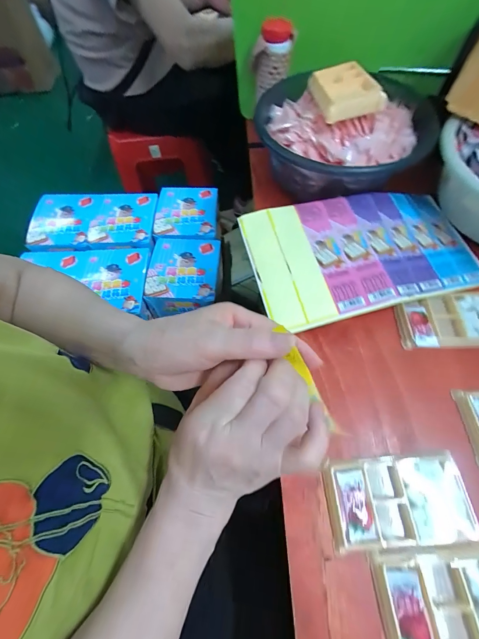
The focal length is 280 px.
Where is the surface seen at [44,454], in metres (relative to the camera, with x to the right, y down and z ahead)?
(-0.137, 0.095, 0.197)

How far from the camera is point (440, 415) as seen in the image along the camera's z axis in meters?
0.32

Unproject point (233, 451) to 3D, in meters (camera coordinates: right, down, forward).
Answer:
(-0.003, 0.084, 0.177)

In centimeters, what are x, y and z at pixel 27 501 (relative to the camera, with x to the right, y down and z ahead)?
(-13.4, 11.5, 17.8)

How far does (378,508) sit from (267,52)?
64.7 centimetres

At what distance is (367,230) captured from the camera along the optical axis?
1.259 feet

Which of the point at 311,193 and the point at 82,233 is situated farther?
the point at 82,233

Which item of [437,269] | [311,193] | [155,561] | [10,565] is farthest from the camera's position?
[311,193]

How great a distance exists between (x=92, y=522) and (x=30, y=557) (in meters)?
0.05

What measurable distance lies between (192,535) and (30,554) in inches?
3.95

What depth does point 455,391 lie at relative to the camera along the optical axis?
32.3 cm

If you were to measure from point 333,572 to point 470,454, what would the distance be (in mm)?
185

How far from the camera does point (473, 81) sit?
35.6 cm

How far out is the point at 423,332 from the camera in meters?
0.34

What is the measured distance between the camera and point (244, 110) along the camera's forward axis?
0.58 metres

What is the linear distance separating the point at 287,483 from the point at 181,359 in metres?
0.20

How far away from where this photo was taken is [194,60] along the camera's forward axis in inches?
25.35

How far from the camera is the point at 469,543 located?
0.850 ft

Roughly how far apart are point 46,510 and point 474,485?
0.38 meters

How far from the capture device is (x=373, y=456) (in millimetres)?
296

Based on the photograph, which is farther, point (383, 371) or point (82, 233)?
point (82, 233)

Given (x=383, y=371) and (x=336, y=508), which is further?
(x=383, y=371)

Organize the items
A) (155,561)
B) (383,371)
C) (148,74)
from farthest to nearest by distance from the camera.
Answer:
1. (148,74)
2. (383,371)
3. (155,561)
